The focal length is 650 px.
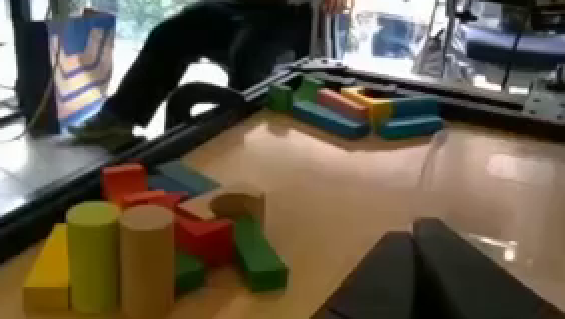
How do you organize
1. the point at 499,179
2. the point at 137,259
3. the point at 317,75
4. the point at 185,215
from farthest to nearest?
the point at 317,75, the point at 499,179, the point at 185,215, the point at 137,259

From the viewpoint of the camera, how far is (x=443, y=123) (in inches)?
29.33

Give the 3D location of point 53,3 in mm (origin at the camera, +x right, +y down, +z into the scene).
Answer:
(-994, -683, 2877)

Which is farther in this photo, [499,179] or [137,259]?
[499,179]

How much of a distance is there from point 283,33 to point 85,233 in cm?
192.6

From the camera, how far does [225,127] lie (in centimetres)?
67.5

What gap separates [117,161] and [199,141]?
106mm

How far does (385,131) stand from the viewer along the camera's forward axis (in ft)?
2.21

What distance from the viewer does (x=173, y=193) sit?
0.47 metres

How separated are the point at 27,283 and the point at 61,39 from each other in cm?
275.1

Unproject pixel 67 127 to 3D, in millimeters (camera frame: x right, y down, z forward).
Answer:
(-986, -150, 3061)

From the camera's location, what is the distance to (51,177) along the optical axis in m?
2.59

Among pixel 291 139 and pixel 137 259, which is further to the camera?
pixel 291 139

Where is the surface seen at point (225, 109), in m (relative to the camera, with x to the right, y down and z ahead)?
(-0.058, -0.053, 0.683)

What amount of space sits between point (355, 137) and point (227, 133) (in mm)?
131

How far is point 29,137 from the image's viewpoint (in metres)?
2.96

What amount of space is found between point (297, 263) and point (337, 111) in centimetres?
29.1

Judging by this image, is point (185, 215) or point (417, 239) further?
point (185, 215)

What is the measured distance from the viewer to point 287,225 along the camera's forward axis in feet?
1.63

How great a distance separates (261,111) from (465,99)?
0.26 m

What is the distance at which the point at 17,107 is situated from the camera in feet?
10.51

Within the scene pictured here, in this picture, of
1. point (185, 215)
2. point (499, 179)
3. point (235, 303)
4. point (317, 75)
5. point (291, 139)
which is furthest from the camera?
point (317, 75)

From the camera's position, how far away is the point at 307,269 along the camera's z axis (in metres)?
0.44
